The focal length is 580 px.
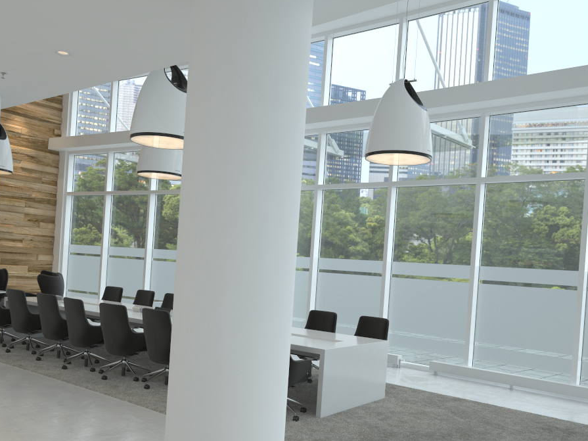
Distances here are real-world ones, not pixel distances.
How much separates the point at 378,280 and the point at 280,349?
25.3ft

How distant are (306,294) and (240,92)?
8763 mm

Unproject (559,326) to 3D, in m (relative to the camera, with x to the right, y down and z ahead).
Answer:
(3.89, 1.55, 8.53)

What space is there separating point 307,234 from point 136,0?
8.26 meters

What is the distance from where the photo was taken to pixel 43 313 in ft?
27.0

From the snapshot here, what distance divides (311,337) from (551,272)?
3.97 meters

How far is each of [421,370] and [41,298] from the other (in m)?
6.10

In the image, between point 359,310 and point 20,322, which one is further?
point 359,310

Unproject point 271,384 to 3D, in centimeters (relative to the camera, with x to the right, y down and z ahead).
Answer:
(-11, 84, 293)

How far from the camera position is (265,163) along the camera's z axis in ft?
9.65

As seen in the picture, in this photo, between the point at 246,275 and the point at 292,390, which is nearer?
the point at 246,275

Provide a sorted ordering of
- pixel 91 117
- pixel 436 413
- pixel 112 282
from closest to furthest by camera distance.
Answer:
pixel 436 413 < pixel 112 282 < pixel 91 117

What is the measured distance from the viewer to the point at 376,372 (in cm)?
702

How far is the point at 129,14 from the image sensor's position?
3.76m

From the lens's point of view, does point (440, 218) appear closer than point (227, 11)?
No

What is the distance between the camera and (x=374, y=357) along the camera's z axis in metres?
6.96

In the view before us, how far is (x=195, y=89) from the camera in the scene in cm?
305

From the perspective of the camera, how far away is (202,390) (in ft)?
9.30

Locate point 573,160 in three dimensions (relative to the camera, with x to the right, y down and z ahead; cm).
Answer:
(407, -86, 870)

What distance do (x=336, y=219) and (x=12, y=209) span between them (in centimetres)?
879

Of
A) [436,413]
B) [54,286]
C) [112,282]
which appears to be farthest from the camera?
[112,282]

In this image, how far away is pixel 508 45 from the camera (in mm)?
9541

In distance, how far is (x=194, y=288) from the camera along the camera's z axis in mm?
2912
